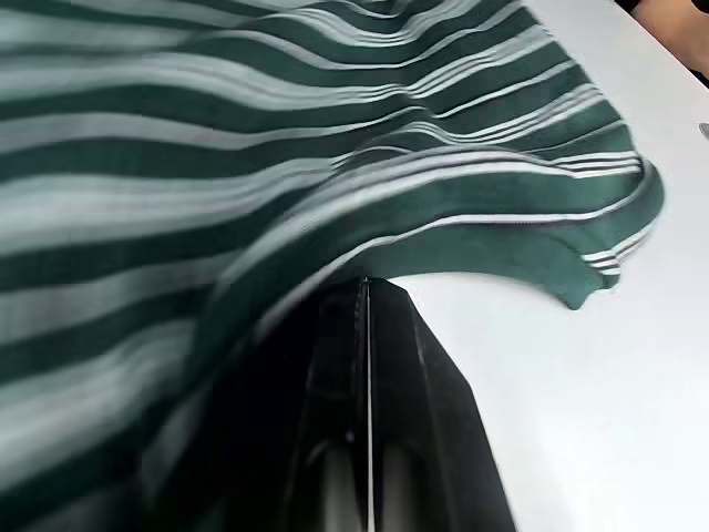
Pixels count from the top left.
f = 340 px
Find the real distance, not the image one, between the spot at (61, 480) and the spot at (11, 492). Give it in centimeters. 1.2 cm
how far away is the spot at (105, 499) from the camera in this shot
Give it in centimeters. 9.8 cm
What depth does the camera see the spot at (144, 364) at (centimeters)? 11.4 cm
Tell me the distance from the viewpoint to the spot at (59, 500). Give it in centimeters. 9.5 cm
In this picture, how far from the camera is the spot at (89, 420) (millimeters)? 107 mm
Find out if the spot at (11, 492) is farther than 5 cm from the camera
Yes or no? Yes
